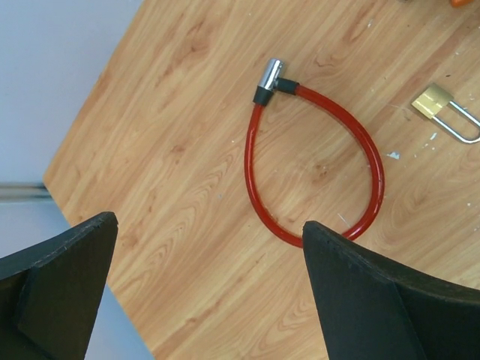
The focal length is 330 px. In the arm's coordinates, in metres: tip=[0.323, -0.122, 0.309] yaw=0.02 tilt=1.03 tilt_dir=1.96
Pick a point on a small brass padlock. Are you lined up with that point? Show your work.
Small brass padlock: pixel (434, 99)
Where the gripper would land if it went straight down: (335, 211)
Error right in the image ≈ 0.103 m
Error up in the image ≈ 0.120 m
Image right, in the arm's axes = (cos(yaw), sin(yaw)) = (cos(0.02), sin(0.02)) = (1.000, 0.020)
Image up, in the arm's axes = (-sin(yaw), cos(yaw)) = (-0.020, 1.000)
Move = error right × image right + error up × image up = 0.103 × (1.000, 0.020) + 0.120 × (-0.020, 1.000) = (0.101, 0.122) m
Goal = tip + move = (0.323, -0.122) + (0.101, 0.122) = (0.424, 0.000) m
Length of the move = √(0.101² + 0.122²) = 0.158 m
Lined up (within 0.02 m)? 0.158 ≥ 0.02, so no
